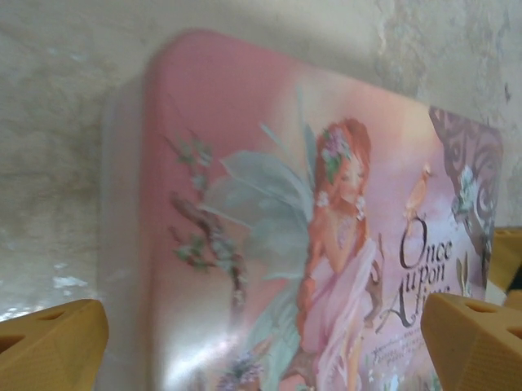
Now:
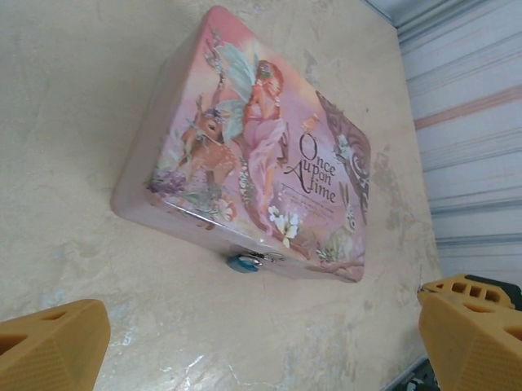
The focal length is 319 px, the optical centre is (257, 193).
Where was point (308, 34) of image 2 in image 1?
out of view
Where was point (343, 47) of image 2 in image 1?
out of view
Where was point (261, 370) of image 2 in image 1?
hidden
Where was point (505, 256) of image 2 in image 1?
out of view
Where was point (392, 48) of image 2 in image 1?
out of view
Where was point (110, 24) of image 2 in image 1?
out of view
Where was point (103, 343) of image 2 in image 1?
on the gripper
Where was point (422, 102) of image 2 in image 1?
out of view
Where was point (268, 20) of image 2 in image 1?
out of view
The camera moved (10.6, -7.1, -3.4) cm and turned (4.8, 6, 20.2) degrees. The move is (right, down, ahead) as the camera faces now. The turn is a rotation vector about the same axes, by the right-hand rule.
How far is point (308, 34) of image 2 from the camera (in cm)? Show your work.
Match in image 1: out of view, so can't triangulate
Estimated depth ≈ 49.9 cm
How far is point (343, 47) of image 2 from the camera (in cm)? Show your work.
Match in image 1: out of view, so can't triangulate
Estimated depth ≈ 57.0 cm
